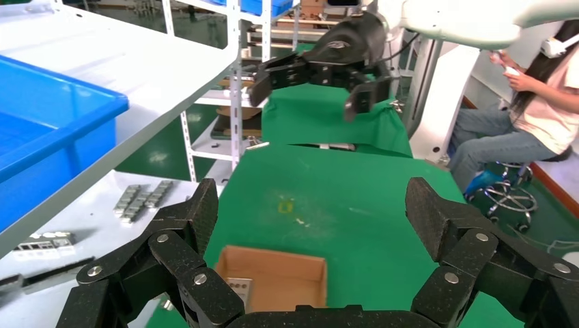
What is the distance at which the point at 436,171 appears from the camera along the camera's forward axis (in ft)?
2.729

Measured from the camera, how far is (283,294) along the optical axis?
0.498 m

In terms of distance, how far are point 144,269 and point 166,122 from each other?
1.253 feet

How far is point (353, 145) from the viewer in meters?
1.427

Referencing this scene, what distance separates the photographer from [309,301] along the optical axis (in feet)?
1.611

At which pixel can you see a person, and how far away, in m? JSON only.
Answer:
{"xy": [518, 103], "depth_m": 1.625}

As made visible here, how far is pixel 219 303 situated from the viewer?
0.077 m

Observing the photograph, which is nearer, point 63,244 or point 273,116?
point 63,244

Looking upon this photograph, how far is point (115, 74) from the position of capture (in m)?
0.522

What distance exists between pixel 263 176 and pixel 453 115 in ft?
4.765

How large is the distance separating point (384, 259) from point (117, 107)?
510mm

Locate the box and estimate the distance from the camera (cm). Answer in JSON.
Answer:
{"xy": [287, 277], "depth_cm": 52.6}

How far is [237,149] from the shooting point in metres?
0.870

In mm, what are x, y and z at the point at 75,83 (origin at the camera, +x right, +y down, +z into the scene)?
(-239, -93, 328)

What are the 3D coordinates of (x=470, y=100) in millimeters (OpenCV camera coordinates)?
(1960, -727, 3203)

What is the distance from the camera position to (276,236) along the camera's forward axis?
611 millimetres

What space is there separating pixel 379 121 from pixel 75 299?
1.373 metres

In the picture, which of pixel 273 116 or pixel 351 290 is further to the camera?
pixel 273 116

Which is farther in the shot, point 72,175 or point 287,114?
point 287,114
